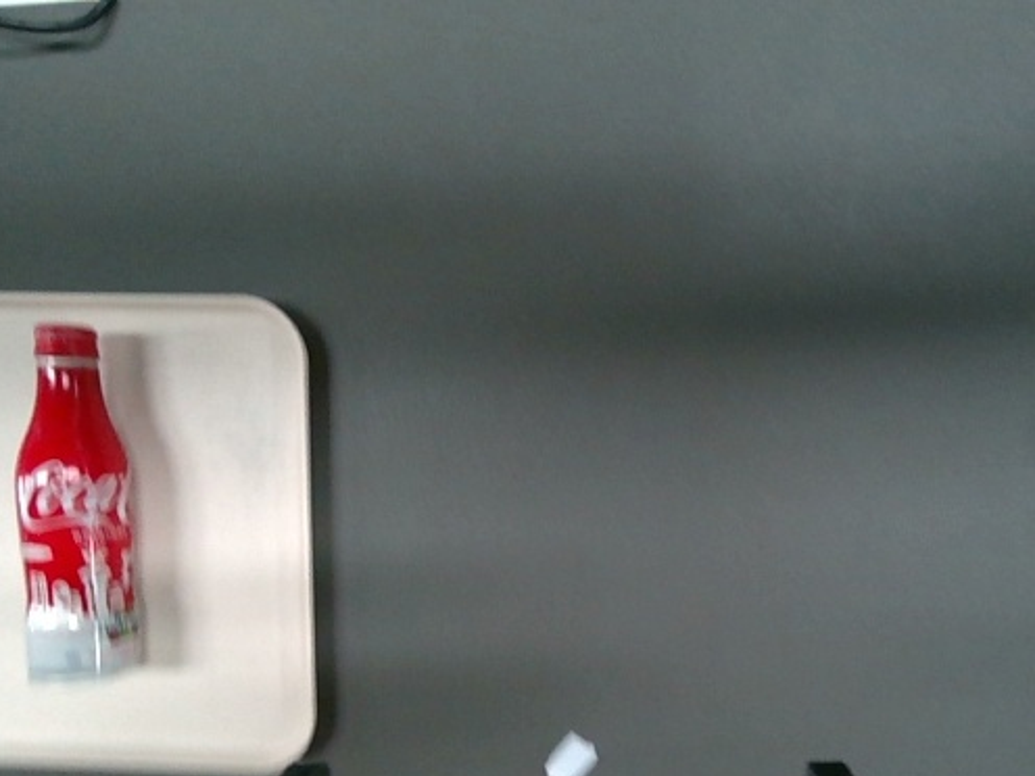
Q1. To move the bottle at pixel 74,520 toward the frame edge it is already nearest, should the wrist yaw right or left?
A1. Right

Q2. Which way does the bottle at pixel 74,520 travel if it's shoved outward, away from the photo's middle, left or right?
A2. Left

